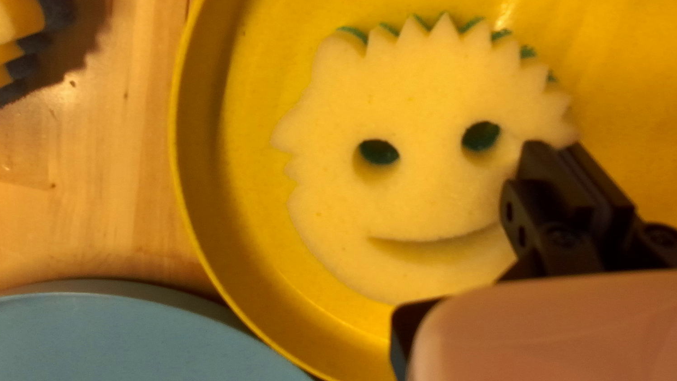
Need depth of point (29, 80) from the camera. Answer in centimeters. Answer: From the lens, point (29, 80) is about 18.6 centimeters away.
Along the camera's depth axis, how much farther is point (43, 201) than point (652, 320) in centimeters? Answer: Relative to the camera, point (43, 201) is deeper than point (652, 320) by 14.0 centimeters.
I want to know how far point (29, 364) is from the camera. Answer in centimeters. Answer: The photo places point (29, 364) at a depth of 24.4 centimeters.
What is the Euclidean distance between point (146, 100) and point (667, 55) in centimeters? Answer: Point (146, 100) and point (667, 55) sit about 20.3 centimeters from each other.
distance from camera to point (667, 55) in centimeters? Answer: Along the camera's viewing axis, point (667, 55) is 17.9 centimeters out.
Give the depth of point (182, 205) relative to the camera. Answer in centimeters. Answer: From the viewpoint of this photo, point (182, 205) is 18.1 centimeters away.
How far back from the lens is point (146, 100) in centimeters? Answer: Looking through the camera, point (146, 100) is about 19.0 centimeters away.
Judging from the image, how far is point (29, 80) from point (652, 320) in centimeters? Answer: Measured point to point, point (29, 80) and point (652, 320) are 21.1 centimeters apart.
